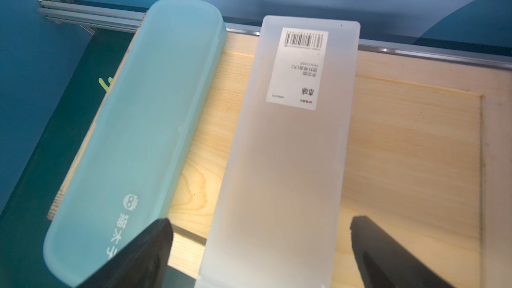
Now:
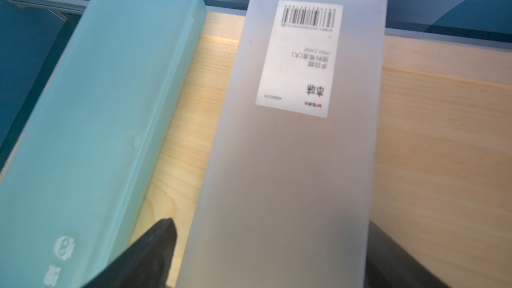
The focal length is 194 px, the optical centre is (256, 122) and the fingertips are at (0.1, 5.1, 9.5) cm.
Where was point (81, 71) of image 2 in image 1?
[135, 80]
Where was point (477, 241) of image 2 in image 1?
[425, 200]
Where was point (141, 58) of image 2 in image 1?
[180, 70]
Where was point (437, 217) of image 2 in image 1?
[397, 184]
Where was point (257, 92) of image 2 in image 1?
[267, 93]
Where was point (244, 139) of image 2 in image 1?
[257, 127]
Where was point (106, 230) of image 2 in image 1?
[160, 191]
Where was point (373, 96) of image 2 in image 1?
[348, 96]
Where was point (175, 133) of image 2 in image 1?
[203, 125]
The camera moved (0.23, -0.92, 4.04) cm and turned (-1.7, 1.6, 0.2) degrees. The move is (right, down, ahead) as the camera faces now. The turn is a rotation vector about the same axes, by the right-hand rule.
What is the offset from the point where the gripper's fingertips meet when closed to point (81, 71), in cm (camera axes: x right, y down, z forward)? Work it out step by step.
In image 1: (135, 80)
Lens distortion: small
Corrected for the turn = (135, 80) rotated by (1.7, -1.6, -0.2) degrees = (126, 74)
Disparity in x = 126 - 81 = 45 px
Pixels from centre = 126 - 256 = -130 px
Depth = (focal length * move right - pixels from centre * move ahead) / disparity = (194 * 0.23 - (-130) * 4.04) / 45 = (44.62 - (-525.2)) / 45 = 569.82 / 45 = 12.7 cm
Right of the camera: about -11.6 cm
Down from the camera: about -3.1 cm
Offset = (right, down, depth) - fingertips = (-11.6, -3.1, 12.7) - (0.1, 5.1, 9.5) = (-11.7, -8.2, 3.2) cm
Would the fingertips close on that exact spot? no
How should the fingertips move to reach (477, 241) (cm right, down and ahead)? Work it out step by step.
In image 1: (425, 200)
Lens distortion: small
Corrected for the turn = (425, 200) rotated by (1.7, -1.6, -0.2) degrees = (414, 191)
Disparity in x = 414 - 477 = -63 px
Pixels from centre = 414 - 256 = 158 px
Depth = (focal length * move right - pixels from centre * move ahead) / disparity = (194 * 0.23 - 158 * 4.04) / (-63) = (44.62 - 638.32) / (-63) = -593.7 / (-63) = 9.4 cm
Right of the camera: about 10.7 cm
Down from the camera: about 5.4 cm
Offset = (right, down, depth) - fingertips = (10.7, 5.4, 9.4) - (0.1, 5.1, 9.5) = (10.6, 0.3, -0.1) cm
Would the fingertips close on that exact spot? no
